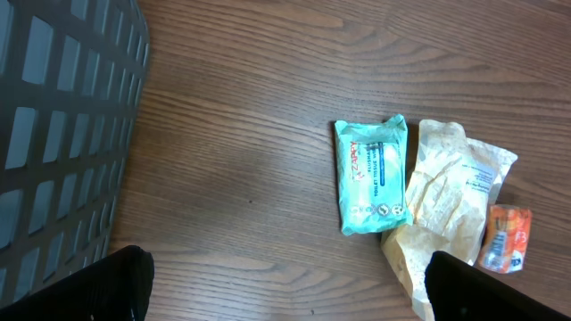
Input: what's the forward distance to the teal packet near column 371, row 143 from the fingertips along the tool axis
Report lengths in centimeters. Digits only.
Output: 21.3
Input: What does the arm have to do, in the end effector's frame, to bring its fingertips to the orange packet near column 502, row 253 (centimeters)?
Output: right 23.8 / down 15.8 / forward 16.9
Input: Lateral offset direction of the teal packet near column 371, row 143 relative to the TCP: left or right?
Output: right
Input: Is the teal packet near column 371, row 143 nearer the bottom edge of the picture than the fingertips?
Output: no
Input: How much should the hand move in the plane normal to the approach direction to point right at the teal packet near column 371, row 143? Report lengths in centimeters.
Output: right 8.9 / down 4.5
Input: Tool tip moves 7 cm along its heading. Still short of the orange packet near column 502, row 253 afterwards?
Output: yes
